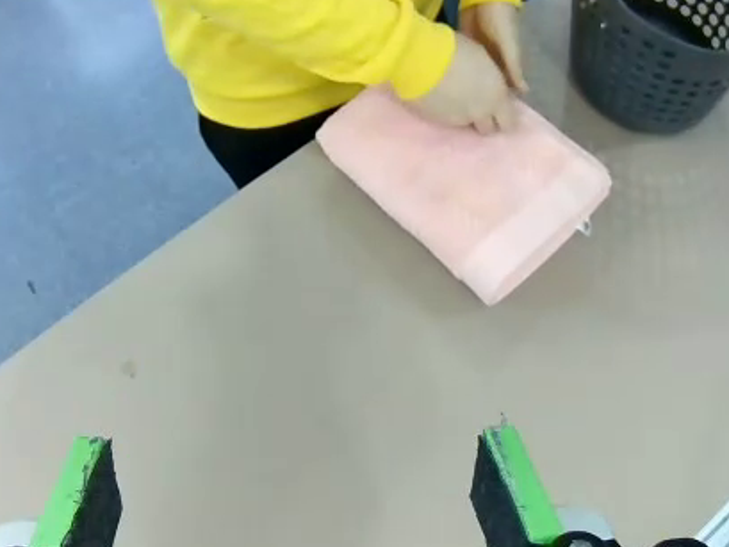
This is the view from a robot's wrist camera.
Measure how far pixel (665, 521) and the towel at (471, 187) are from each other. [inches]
My estimate is 15.2 in.
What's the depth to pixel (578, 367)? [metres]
Estimated at 0.624 m.
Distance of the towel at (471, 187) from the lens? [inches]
About 24.9 in.
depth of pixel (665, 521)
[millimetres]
Approximately 562 mm.
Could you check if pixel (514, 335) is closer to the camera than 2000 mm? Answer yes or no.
Yes.
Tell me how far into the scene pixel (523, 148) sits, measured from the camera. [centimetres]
Depth: 64.4 cm.
